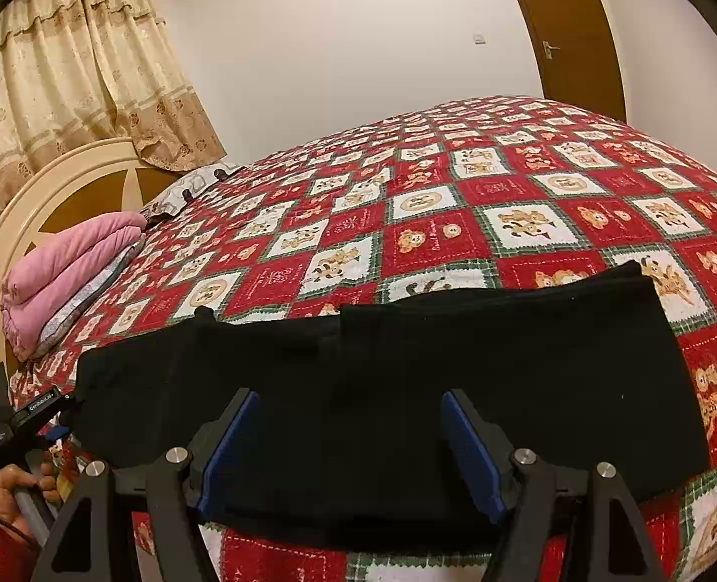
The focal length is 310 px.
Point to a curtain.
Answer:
(80,68)

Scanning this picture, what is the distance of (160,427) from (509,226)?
346mm

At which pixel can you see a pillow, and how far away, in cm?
[185, 188], 111.9 cm

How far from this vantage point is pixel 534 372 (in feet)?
0.46

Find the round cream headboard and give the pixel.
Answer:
(0, 248)

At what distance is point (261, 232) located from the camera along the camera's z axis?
47.4 cm

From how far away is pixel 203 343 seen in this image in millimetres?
229

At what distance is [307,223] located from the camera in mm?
445

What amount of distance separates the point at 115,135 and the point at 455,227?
169.4 cm

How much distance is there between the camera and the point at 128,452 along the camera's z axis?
175mm

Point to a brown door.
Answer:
(570,33)

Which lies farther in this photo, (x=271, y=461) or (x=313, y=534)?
(x=271, y=461)

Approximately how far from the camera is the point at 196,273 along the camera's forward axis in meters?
0.42

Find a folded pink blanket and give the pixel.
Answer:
(70, 273)

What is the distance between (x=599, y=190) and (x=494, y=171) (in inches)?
6.13

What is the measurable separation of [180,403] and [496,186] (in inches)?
15.71

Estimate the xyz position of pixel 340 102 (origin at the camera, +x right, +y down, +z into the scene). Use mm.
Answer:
(-118, -1390, 1949)

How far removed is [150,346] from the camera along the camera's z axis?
25.9 centimetres

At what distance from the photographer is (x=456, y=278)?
22.5 centimetres

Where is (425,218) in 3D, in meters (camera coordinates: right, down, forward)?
(0.072, -0.078, 0.317)

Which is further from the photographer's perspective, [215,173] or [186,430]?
[215,173]

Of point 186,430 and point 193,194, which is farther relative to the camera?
point 193,194
